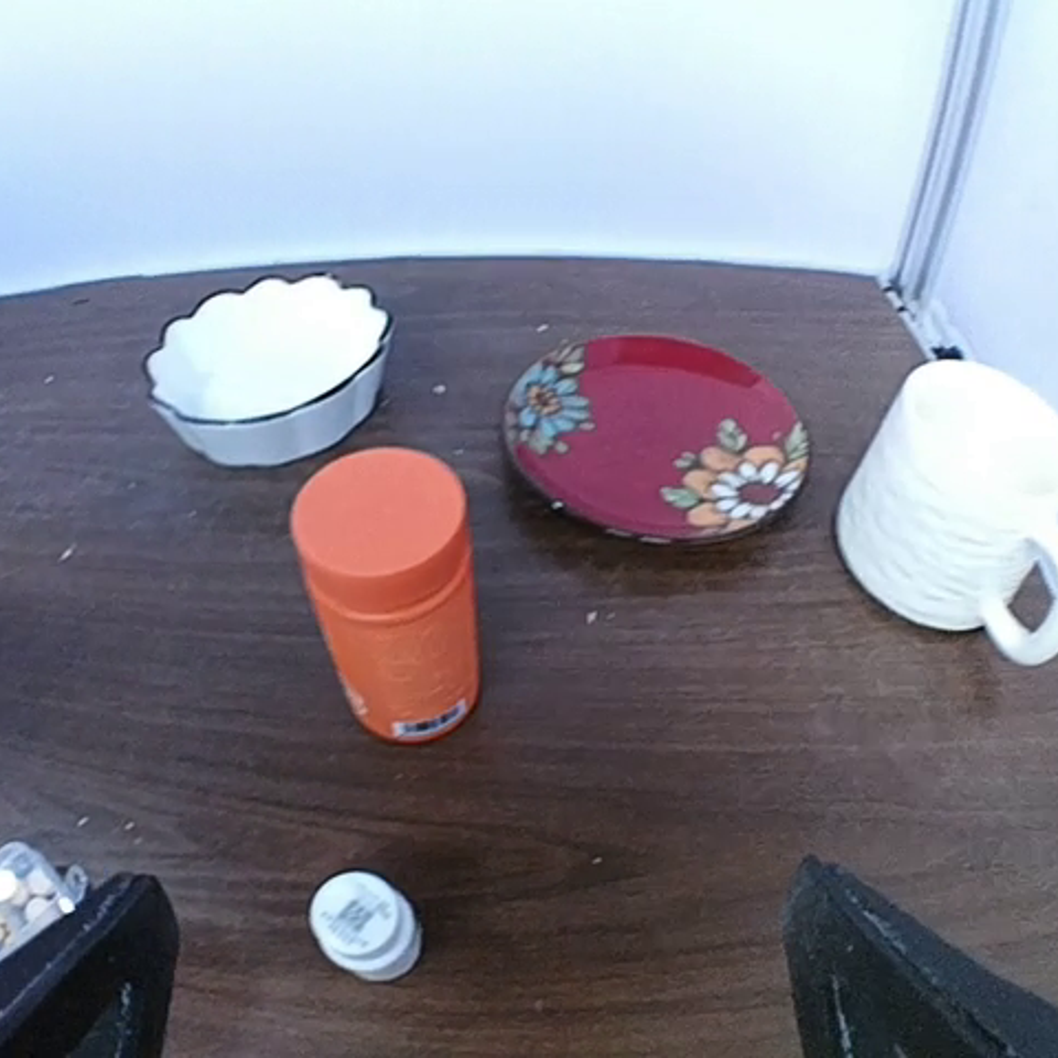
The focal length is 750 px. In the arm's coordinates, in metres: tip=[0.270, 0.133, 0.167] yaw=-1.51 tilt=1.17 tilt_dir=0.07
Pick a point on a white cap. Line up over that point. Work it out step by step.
White cap: at (364, 926)
Going straight down, the gripper lands at: (501, 1021)
Gap right in the picture ≈ -0.037 m
Gap up in the picture ≈ 0.023 m
Picture right, in the arm's axes = (cos(yaw), sin(yaw)) = (cos(-1.51), sin(-1.51)) = (0.061, -0.998)
Picture up, in the arm's axes = (-sin(yaw), cos(yaw)) = (0.998, 0.061)
Move = gap right × picture right + gap up × picture up = -0.037 × (0.061, -0.998) + 0.023 × (0.998, 0.061) = (0.021, 0.038) m
Goal = tip + move = (0.270, 0.133) + (0.021, 0.038) = (0.291, 0.171) m
Length of the move = √(0.021² + 0.038²) = 0.043 m
Already lined up (within 0.02 m)? 0.043 ≥ 0.02, so no
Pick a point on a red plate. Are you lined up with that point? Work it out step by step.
Red plate: at (655, 439)
Going straight down, the gripper lands at: (501, 1021)
Gap right in the picture ≈ 0.090 m
Gap up in the picture ≈ 0.265 m
Picture right, in the arm's axes = (cos(yaw), sin(yaw)) = (cos(-1.51), sin(-1.51)) = (0.061, -0.998)
Picture up, in the arm's axes = (-sin(yaw), cos(yaw)) = (0.998, 0.061)
Move = gap right × picture right + gap up × picture up = 0.090 × (0.061, -0.998) + 0.265 × (0.998, 0.061) = (0.270, -0.074) m
Goal = tip + move = (0.270, 0.133) + (0.270, -0.074) = (0.540, 0.059) m
Length of the move = √(0.270² + (-0.074)²) = 0.280 m
Lined up (within 0.02 m)? 0.280 ≥ 0.02, so no
